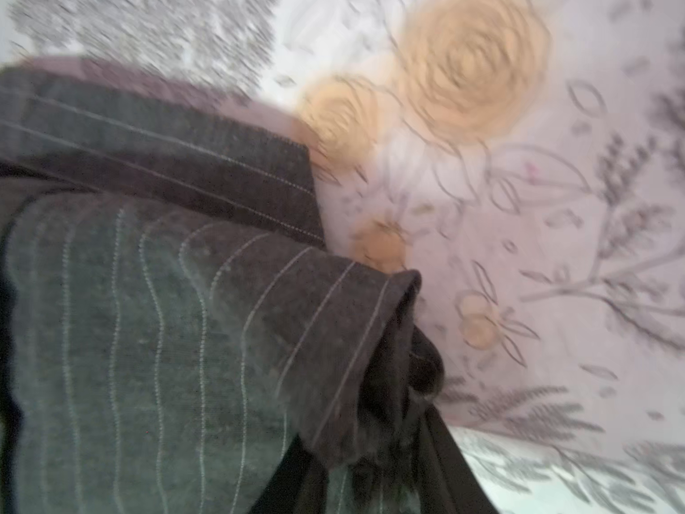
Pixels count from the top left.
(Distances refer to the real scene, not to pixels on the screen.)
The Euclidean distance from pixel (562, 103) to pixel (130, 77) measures 14.8 cm.
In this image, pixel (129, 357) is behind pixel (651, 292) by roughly 3.0 cm.
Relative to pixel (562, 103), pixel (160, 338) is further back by 2.8 cm.
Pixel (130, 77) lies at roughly 12.1 cm from the camera.
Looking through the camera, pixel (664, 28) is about 6.1 cm away.
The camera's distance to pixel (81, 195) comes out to 10.9 cm.
